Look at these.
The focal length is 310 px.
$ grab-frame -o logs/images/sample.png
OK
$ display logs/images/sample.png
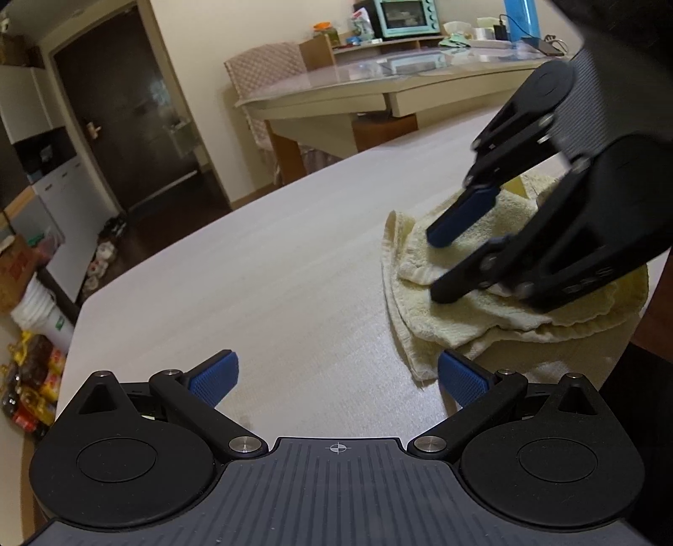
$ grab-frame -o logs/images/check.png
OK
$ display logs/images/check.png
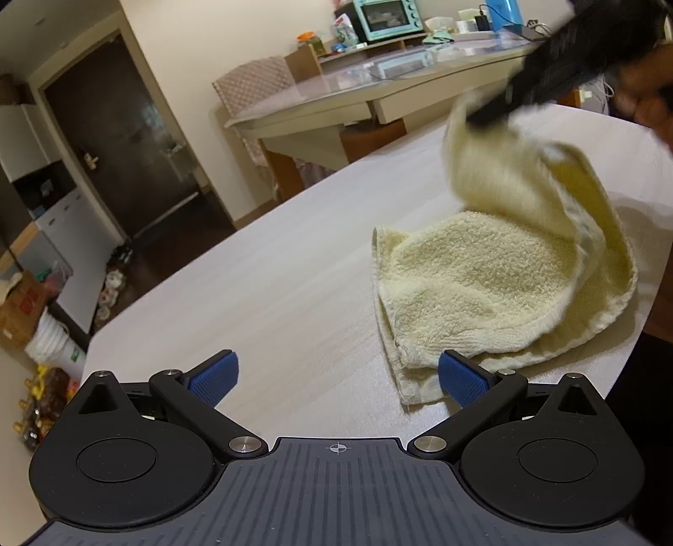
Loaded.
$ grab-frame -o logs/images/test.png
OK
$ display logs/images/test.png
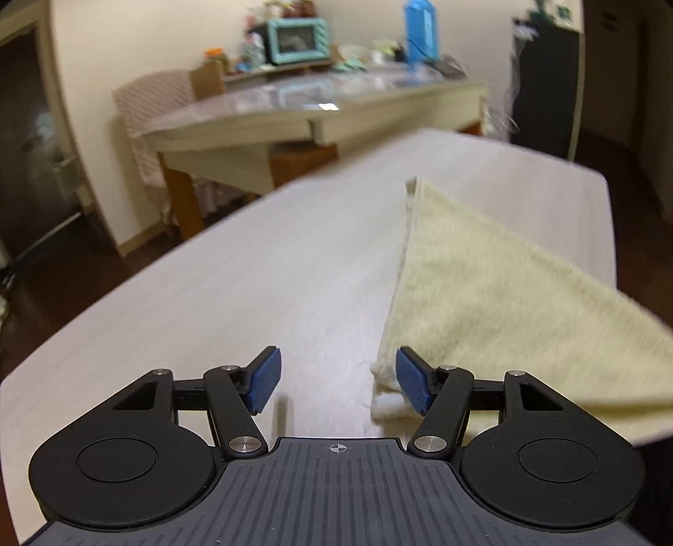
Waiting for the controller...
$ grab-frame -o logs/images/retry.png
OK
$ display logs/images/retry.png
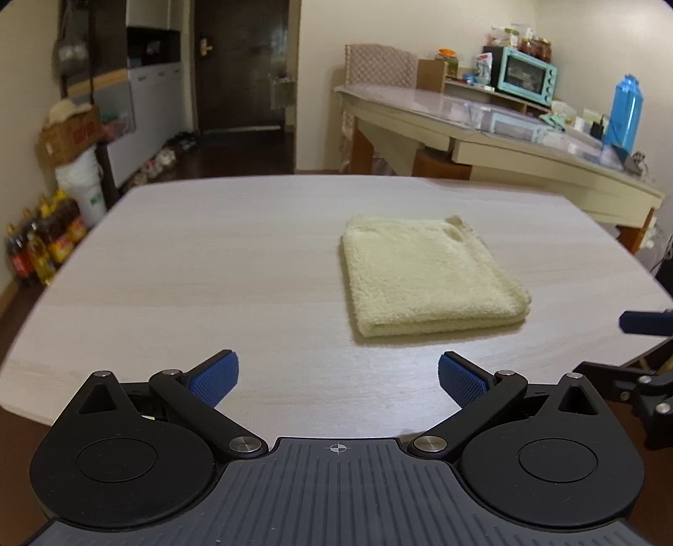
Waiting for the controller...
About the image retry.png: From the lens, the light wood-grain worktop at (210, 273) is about 0.27 m away.
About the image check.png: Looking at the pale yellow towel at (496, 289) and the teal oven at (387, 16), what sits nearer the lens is the pale yellow towel.
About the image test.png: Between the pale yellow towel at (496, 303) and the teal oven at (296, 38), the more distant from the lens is the teal oven.
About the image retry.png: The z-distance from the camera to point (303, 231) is 0.33 m.
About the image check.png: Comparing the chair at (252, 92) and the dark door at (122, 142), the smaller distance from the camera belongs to the chair.
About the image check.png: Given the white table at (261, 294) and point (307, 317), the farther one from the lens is the white table at (261, 294).
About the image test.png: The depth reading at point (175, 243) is 1.60 m.
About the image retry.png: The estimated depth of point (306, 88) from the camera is 1.65 m.
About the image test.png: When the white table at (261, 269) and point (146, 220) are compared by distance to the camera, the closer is the white table at (261, 269).
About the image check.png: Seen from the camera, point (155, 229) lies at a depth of 2.85 m.
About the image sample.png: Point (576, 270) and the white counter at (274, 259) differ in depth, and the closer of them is point (576, 270).
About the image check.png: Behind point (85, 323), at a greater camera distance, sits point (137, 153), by 0.95 m.
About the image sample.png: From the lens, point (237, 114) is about 1.60 m away.
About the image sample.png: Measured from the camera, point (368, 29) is 1.42 m away.
